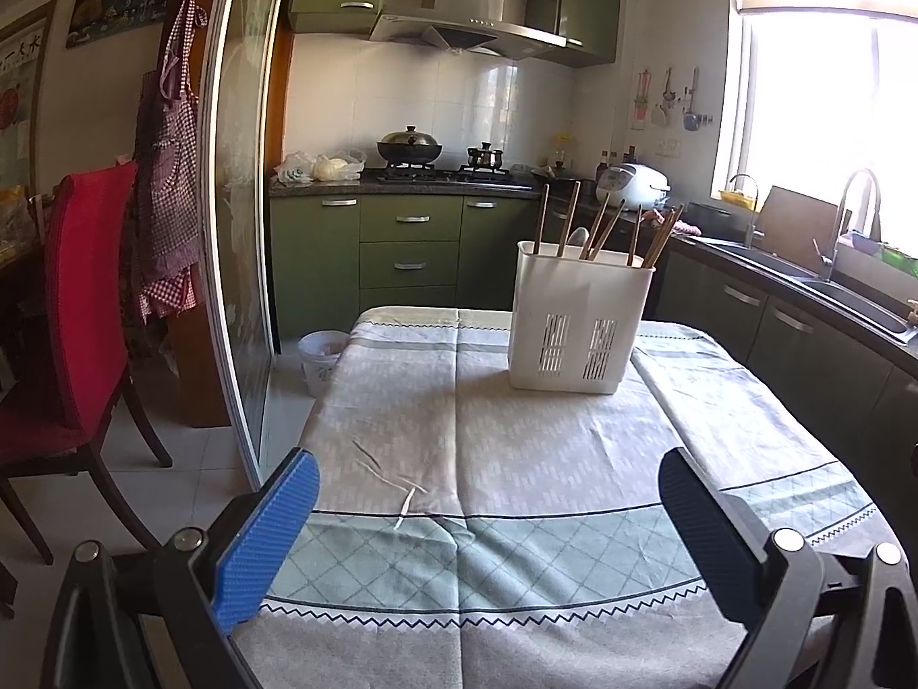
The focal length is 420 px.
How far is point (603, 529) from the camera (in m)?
0.295
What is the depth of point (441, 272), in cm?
196.9
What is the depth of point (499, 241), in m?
2.000
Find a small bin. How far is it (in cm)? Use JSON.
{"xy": [575, 324], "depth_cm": 43.7}
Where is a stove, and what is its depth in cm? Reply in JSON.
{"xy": [436, 177], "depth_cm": 193.6}
